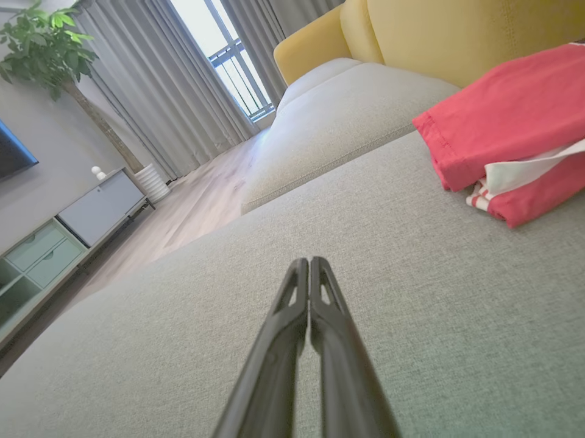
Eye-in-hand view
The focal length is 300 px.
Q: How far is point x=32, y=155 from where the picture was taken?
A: 2.52 metres
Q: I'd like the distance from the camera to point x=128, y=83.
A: 3.57 metres
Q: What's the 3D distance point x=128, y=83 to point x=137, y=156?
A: 0.82 metres
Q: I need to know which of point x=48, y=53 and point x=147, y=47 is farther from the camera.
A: Point x=147, y=47
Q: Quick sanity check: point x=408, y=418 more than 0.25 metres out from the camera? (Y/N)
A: N
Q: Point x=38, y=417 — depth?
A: 0.30 metres
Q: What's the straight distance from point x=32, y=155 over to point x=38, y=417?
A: 2.98 metres
